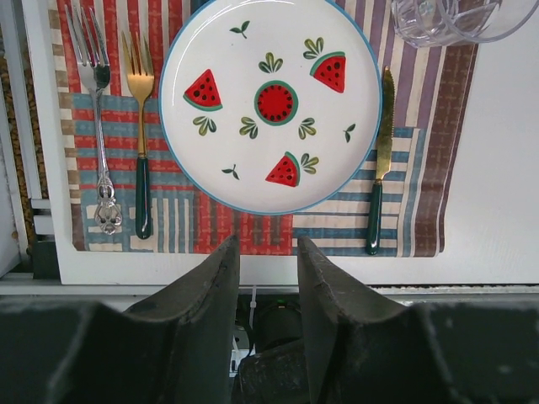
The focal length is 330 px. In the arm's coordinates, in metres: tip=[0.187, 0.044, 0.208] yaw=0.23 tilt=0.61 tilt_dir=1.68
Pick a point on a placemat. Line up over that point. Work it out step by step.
Placemat: at (191, 223)
Spot straight below the gripper: (253, 170)
Error right in the picture: about -0.066 m
Error up in the picture: about -0.055 m
Picture right, in the arm's axes = (cos(yaw), sin(yaw)) = (cos(0.23), sin(0.23)) = (0.974, 0.228)
Picture up, in the arm's axes = (-sin(yaw), cos(yaw)) = (-0.228, 0.974)
Move = error right * picture right + error up * picture up = -0.066 * (0.974, 0.228) + (-0.055) * (-0.228, 0.974) = (-0.052, -0.069) m
New position = tip + move = (0.187, 0.044) + (-0.052, -0.069) = (0.135, -0.025) m
Distance to move = sqrt((-0.052)^2 + (-0.069)^2) = 0.086 m
Already lined up (within 0.02 m)? 0.086 >= 0.02, so no
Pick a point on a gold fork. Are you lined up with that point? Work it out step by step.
Gold fork: at (137, 61)
Spot straight below the gripper: (253, 170)
Error right in the picture: about -0.103 m
Error up in the picture: about 0.104 m
Picture right, in the arm's axes = (cos(yaw), sin(yaw)) = (cos(0.23), sin(0.23)) = (0.974, 0.228)
Picture up, in the arm's axes = (-sin(yaw), cos(yaw)) = (-0.228, 0.974)
Move = error right * picture right + error up * picture up = -0.103 * (0.974, 0.228) + 0.104 * (-0.228, 0.974) = (-0.124, 0.078) m
New position = tip + move = (0.187, 0.044) + (-0.124, 0.078) = (0.063, 0.122) m
Distance to move = sqrt((-0.124)^2 + 0.078^2) = 0.146 m
Lined up (within 0.02 m)? 0.146 >= 0.02, so no
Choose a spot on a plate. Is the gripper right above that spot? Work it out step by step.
Plate: at (270, 90)
Spot straight below the gripper: (253, 170)
Error right in the picture: about 0.019 m
Error up in the picture: about 0.077 m
Picture right, in the arm's axes = (cos(yaw), sin(yaw)) = (cos(0.23), sin(0.23)) = (0.974, 0.228)
Picture up, in the arm's axes = (-sin(yaw), cos(yaw)) = (-0.228, 0.974)
Move = error right * picture right + error up * picture up = 0.019 * (0.974, 0.228) + 0.077 * (-0.228, 0.974) = (0.001, 0.079) m
New position = tip + move = (0.187, 0.044) + (0.001, 0.079) = (0.188, 0.123) m
Distance to move = sqrt(0.001^2 + 0.079^2) = 0.079 m
Lined up (within 0.02 m)? 0.079 >= 0.02, so no
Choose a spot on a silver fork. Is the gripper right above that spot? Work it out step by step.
Silver fork: at (94, 67)
Spot straight below the gripper: (253, 170)
Error right in the picture: about -0.140 m
Error up in the picture: about 0.098 m
Picture right, in the arm's axes = (cos(yaw), sin(yaw)) = (cos(0.23), sin(0.23)) = (0.974, 0.228)
Picture up, in the arm's axes = (-sin(yaw), cos(yaw)) = (-0.228, 0.974)
Move = error right * picture right + error up * picture up = -0.140 * (0.974, 0.228) + 0.098 * (-0.228, 0.974) = (-0.159, 0.064) m
New position = tip + move = (0.187, 0.044) + (-0.159, 0.064) = (0.028, 0.108) m
Distance to move = sqrt((-0.159)^2 + 0.064^2) = 0.171 m
Lined up (within 0.02 m)? 0.171 >= 0.02, so no
